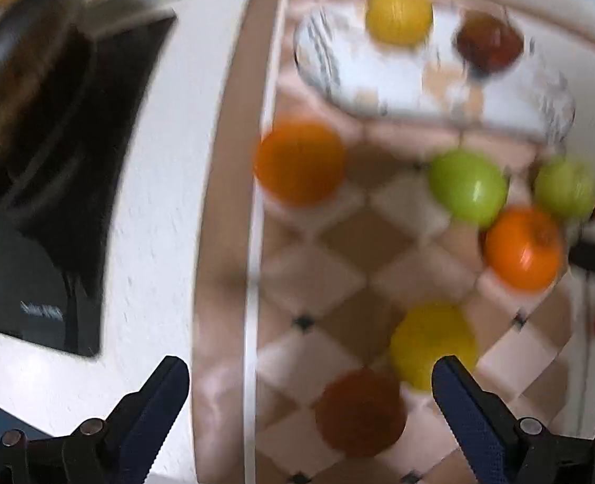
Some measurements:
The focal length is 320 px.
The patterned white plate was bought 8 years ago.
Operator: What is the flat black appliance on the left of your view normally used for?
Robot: It is normally used for heating pans to cook food.
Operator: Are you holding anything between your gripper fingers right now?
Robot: No, nothing is gripped.
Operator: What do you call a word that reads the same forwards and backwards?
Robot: A word that reads the same forwards and backwards is called a palindrome.
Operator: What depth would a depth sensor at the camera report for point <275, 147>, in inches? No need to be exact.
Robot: That's 8in.
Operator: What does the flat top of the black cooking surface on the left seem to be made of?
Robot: Smooth black glass.
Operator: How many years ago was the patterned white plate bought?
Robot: The patterned white plate was bought 8 years ago.
